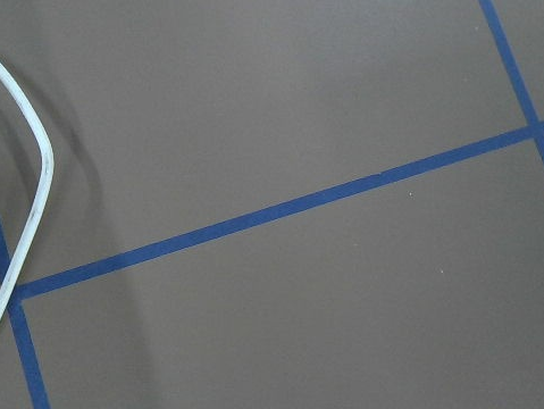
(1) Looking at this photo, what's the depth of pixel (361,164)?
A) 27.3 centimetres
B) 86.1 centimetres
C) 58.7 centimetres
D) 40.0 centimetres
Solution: D) 40.0 centimetres
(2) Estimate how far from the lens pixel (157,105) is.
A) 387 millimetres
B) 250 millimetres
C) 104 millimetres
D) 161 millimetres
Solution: A) 387 millimetres
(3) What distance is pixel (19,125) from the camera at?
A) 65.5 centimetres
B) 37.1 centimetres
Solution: B) 37.1 centimetres
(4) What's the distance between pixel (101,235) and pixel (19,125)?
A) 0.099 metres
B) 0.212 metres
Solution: A) 0.099 metres
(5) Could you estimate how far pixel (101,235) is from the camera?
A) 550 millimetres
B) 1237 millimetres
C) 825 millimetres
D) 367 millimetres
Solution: D) 367 millimetres
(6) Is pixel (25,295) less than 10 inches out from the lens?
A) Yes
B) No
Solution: B) No
